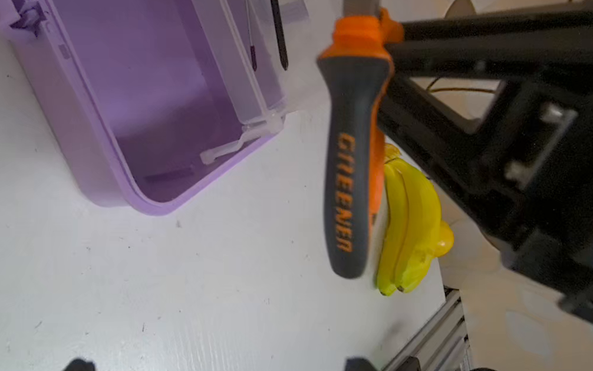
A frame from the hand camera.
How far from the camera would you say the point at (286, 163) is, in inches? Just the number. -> 16.3
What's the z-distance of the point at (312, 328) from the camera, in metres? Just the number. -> 0.421
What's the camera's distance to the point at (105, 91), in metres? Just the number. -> 0.256
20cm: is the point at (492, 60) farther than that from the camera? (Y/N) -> N
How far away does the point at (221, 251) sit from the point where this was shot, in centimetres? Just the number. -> 33.2
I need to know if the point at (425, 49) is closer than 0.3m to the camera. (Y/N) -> Y
